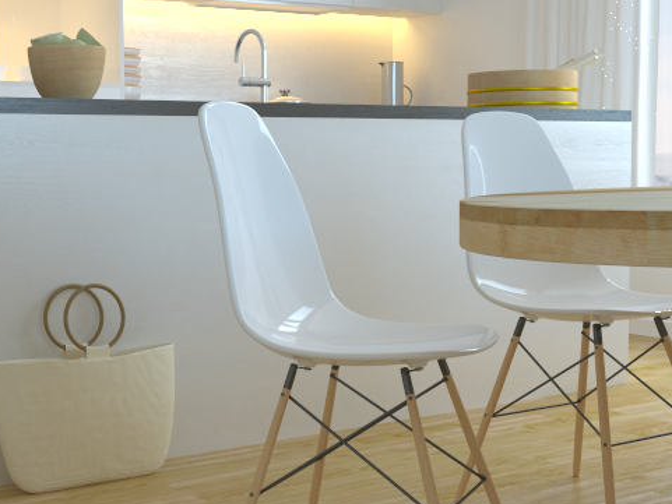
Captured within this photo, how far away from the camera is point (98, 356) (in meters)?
2.96

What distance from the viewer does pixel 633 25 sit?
5.57 m

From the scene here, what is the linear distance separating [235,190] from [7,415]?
3.17ft

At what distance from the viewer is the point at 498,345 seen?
4030mm

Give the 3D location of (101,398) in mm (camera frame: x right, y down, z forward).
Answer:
(-569, 356, 2960)

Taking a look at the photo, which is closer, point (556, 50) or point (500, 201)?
point (500, 201)

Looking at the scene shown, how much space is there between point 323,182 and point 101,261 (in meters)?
0.75

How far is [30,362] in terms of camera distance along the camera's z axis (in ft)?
9.40

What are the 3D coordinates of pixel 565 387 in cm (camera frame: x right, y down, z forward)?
(76, 45, 424)

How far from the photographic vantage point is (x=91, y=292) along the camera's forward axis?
121 inches

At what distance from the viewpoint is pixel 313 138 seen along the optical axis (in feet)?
11.5

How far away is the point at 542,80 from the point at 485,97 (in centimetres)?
20

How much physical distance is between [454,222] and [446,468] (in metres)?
0.94

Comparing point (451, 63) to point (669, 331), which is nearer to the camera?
point (669, 331)

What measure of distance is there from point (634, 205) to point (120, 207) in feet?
5.90

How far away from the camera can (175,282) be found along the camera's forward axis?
3.25m

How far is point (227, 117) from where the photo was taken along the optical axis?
7.48 feet

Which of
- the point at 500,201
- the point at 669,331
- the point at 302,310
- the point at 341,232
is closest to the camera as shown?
the point at 500,201

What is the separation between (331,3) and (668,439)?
3.19m

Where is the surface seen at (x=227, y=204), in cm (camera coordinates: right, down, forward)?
(-19, -8, 216)

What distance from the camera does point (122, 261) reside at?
3.15 m

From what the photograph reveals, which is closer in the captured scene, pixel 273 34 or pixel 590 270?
pixel 590 270

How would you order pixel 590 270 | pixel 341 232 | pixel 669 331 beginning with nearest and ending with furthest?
pixel 590 270 < pixel 341 232 < pixel 669 331
